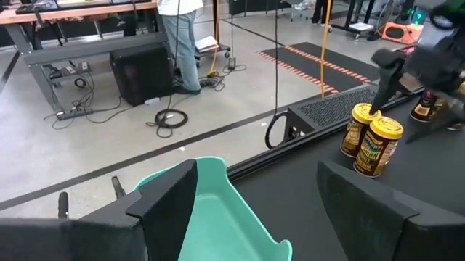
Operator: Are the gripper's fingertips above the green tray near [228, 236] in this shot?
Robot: yes
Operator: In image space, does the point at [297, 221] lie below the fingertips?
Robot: yes
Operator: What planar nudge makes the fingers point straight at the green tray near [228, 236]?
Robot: left by 2.0 cm / down by 21.4 cm
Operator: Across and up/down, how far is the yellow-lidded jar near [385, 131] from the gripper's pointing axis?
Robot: right by 24.0 cm / down by 7.5 cm
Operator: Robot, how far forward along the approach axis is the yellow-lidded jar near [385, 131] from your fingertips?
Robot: about 27.1 cm
